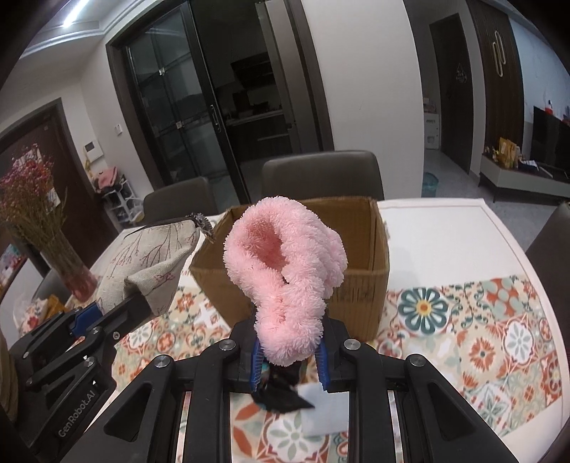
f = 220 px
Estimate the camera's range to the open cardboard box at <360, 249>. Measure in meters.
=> around 0.351m
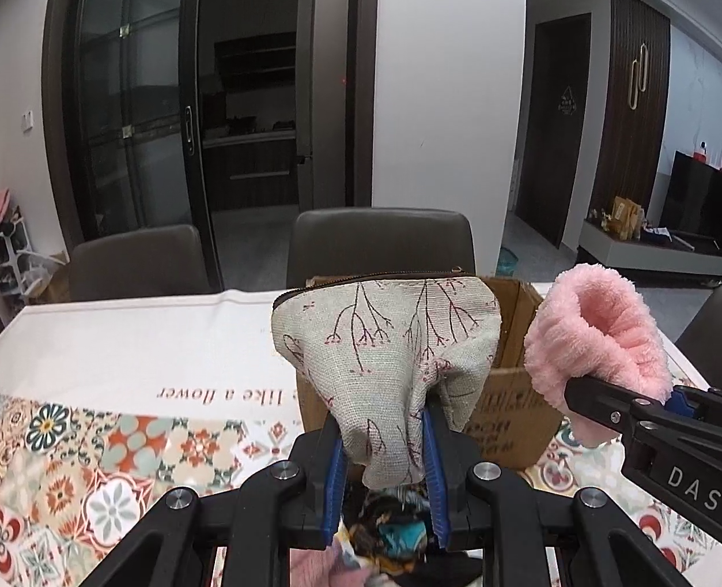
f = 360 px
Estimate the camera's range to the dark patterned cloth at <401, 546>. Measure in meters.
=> around 0.220m
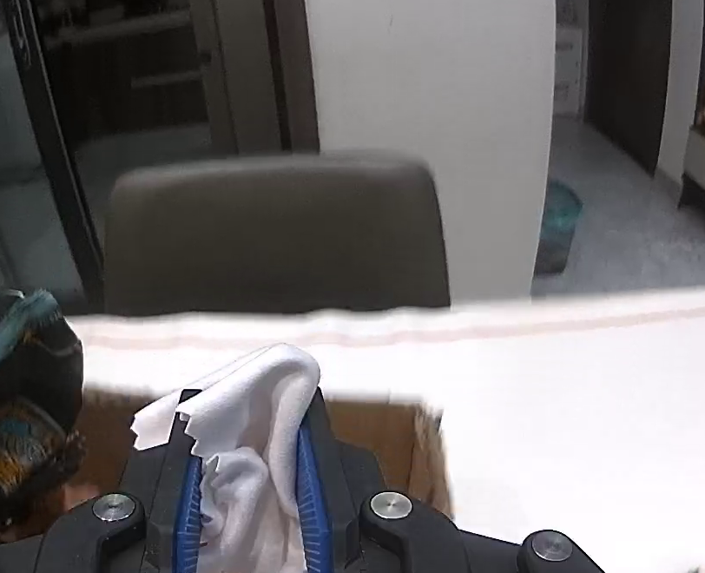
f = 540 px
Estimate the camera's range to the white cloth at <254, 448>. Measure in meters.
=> around 0.112m
